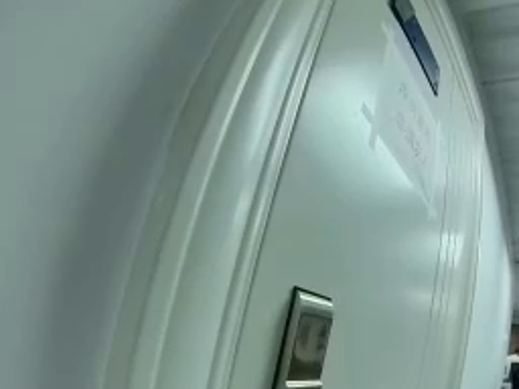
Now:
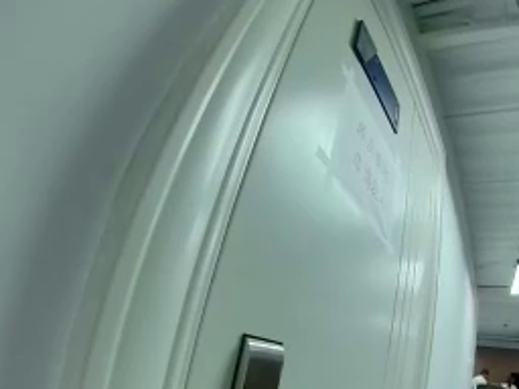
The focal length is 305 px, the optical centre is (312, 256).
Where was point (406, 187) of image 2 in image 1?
[447, 153]
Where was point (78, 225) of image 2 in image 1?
[131, 174]
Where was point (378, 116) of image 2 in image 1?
[418, 77]
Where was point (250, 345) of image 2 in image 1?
[301, 299]
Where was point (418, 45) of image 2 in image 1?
[454, 8]
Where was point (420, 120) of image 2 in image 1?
[459, 84]
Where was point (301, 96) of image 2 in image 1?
[343, 53]
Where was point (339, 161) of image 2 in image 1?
[383, 119]
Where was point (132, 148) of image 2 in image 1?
[184, 98]
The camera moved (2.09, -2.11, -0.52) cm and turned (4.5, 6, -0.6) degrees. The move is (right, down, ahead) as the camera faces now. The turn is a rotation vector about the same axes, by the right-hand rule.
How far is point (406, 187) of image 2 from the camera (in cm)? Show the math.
Same point in image 1: (447, 153)
Lens distortion: too large to triangulate
Depth ≈ 83.4 cm
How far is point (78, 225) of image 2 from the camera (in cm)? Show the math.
Same point in image 1: (131, 174)
Lens distortion: too large to triangulate
Depth ≈ 17.7 cm
